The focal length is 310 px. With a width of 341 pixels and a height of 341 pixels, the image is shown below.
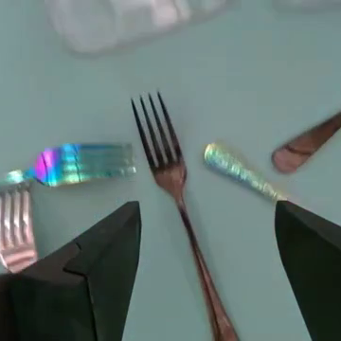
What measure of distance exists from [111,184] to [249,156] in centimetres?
9.8

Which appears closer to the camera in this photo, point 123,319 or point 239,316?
point 123,319

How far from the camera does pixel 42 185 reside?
21.6 cm

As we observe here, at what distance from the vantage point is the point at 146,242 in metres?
0.213

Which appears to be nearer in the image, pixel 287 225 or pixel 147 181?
pixel 287 225

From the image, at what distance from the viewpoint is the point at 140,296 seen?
0.682 ft

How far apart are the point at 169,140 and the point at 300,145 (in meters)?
0.093

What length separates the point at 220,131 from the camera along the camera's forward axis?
0.222 metres

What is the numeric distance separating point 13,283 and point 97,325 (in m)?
0.034

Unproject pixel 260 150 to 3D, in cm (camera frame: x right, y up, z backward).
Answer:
(6.3, 1.4, -22.0)

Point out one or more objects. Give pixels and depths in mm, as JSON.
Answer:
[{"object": "teal fork", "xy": [10, 180], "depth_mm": 217}, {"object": "dark fork", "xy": [180, 189], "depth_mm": 216}]

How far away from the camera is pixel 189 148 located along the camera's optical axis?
221 mm

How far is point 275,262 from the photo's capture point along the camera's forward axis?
0.210m

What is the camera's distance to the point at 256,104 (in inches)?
8.84

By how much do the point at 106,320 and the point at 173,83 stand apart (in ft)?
0.602

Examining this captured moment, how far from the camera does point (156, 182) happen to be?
0.713 ft

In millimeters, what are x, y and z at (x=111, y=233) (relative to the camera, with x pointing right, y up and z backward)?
(-15, -16, -83)

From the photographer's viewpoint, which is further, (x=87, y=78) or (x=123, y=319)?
(x=87, y=78)
